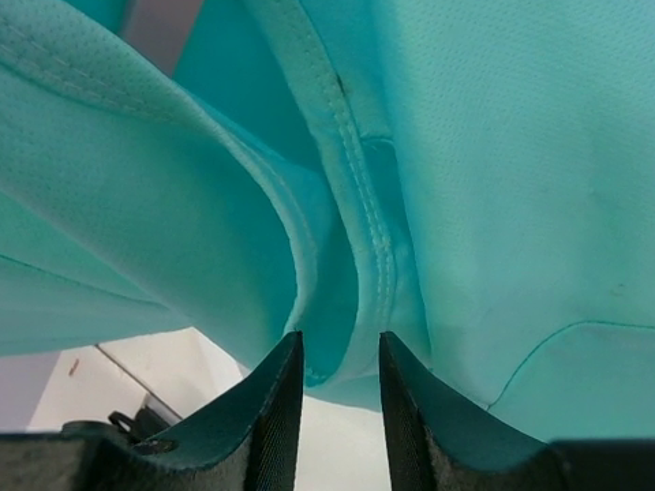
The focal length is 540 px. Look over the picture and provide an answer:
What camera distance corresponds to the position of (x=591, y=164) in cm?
13.9

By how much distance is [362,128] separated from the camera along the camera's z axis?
136 millimetres

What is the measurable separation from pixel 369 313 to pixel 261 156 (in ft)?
0.17

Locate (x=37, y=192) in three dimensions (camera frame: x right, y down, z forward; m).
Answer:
(-0.058, -0.011, 0.110)

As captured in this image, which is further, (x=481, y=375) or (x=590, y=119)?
(x=481, y=375)

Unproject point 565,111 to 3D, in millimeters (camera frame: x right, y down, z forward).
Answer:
(58, -33, 131)

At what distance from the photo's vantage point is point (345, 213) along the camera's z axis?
5.52 inches

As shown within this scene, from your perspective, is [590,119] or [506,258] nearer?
[590,119]

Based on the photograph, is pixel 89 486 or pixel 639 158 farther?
pixel 639 158

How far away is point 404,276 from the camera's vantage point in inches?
5.94

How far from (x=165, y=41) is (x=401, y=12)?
5.0 centimetres

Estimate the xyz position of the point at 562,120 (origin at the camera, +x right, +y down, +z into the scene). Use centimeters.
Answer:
(5.8, -3.1, 13.2)

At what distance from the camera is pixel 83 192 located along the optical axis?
114 millimetres

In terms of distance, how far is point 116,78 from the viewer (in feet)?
0.35

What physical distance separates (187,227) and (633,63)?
112mm

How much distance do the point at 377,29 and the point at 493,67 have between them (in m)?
0.03

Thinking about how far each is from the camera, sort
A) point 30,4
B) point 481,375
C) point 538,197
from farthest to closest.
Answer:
point 481,375
point 538,197
point 30,4

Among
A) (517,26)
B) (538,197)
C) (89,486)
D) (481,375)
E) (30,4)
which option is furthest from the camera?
(481,375)

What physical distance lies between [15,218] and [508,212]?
0.12 meters

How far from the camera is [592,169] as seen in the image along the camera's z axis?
14.0 centimetres

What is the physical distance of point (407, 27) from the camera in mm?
116

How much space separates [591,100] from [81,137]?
4.58 inches

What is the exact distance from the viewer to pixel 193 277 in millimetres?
138
